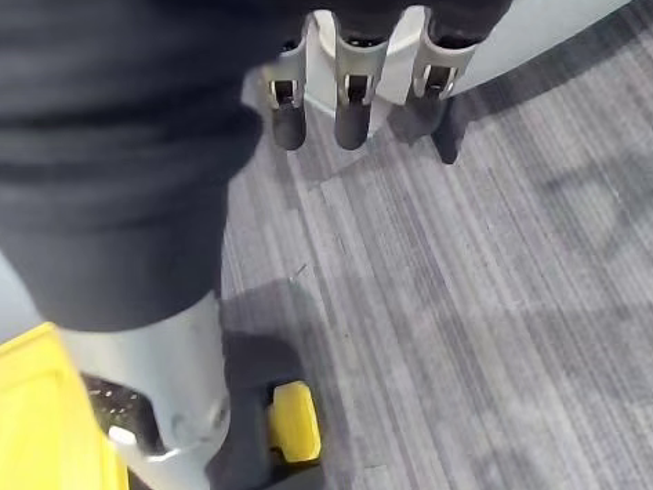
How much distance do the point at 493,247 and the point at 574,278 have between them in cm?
10.6

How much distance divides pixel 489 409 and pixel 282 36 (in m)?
0.630

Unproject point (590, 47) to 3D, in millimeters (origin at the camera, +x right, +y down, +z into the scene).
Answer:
(368, -278, 625)

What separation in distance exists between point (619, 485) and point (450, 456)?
0.188 m

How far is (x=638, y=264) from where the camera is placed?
1.789ft

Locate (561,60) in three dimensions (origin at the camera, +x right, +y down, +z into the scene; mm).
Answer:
(337, -268, 642)

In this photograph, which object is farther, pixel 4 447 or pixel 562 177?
pixel 562 177

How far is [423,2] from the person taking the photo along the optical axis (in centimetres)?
6.8

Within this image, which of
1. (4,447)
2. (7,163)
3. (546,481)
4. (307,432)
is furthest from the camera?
(307,432)

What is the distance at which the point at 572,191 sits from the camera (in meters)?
0.600

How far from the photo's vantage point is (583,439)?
532 millimetres

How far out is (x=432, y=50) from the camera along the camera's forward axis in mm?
117

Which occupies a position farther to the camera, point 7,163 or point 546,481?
point 546,481

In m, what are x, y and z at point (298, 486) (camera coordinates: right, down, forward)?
(-0.043, 0.366, 0.630)

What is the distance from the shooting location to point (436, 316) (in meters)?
0.652

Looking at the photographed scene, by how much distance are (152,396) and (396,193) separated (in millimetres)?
689

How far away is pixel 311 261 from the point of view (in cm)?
79.0

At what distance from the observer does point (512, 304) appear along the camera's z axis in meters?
0.606

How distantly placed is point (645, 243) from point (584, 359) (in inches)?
6.26

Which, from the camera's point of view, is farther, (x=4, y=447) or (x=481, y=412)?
(x=481, y=412)

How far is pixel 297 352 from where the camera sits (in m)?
0.764

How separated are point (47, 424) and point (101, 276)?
0.434 metres

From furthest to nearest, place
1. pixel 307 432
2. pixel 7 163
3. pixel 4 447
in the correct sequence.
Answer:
pixel 307 432 > pixel 4 447 > pixel 7 163
